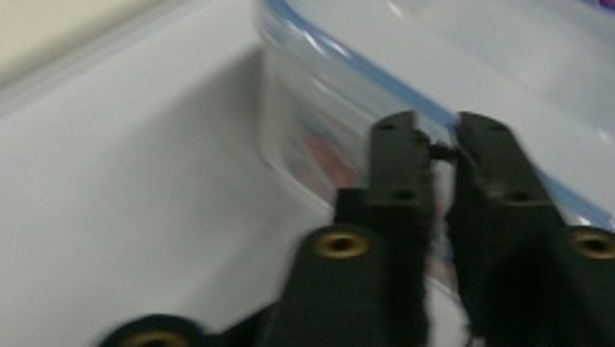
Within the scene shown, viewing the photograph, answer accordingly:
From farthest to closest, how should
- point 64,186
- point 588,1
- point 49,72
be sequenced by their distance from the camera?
point 49,72, point 64,186, point 588,1

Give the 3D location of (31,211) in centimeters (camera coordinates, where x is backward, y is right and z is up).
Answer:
(-16.9, -7.7, -1.0)

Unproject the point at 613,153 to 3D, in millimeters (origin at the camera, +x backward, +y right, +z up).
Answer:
(-120, 72, 5)

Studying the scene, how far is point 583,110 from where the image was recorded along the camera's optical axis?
5.00 inches

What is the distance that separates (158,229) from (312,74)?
0.227 feet

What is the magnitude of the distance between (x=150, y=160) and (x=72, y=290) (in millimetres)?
46

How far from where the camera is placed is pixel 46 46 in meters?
0.190

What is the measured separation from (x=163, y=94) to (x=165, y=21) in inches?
1.52

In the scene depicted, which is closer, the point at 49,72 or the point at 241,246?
the point at 241,246

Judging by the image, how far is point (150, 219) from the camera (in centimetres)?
17.2

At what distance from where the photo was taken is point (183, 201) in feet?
0.580

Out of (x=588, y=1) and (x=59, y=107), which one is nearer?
(x=588, y=1)

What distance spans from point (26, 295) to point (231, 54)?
107 millimetres

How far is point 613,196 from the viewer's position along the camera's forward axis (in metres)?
0.108

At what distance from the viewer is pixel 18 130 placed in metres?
0.184

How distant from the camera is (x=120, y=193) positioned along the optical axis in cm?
17.6

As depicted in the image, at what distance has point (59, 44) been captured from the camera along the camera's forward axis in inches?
7.57

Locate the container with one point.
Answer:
[507,29]
